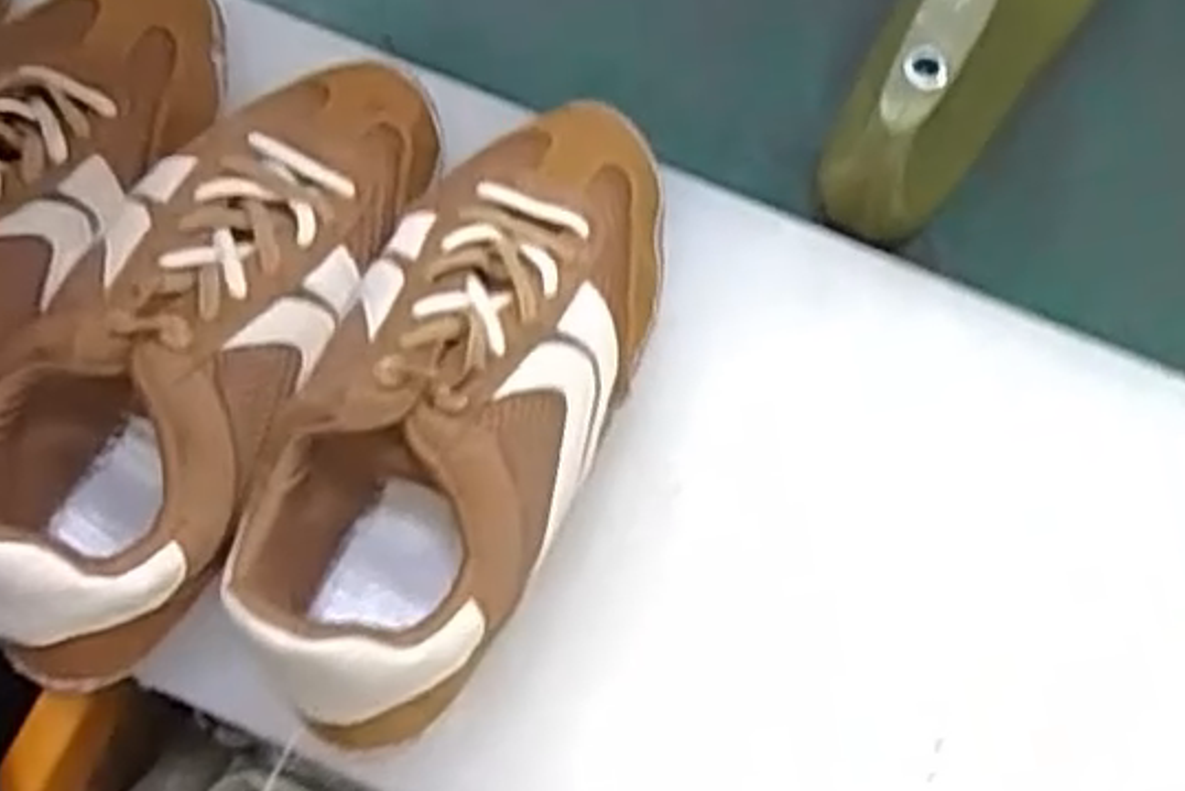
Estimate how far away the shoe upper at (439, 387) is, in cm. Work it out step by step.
Edge pixels: (618, 112), (293, 712)
Real size ≈ 22.3 cm
Size in the image = √((618 - 293)² + (712 - 112)²) = 682 px
Focal length ≈ 1310 px
Depth = focal length × real size / size in the image = 1310 × 22.3 / 682 = 42.8 cm
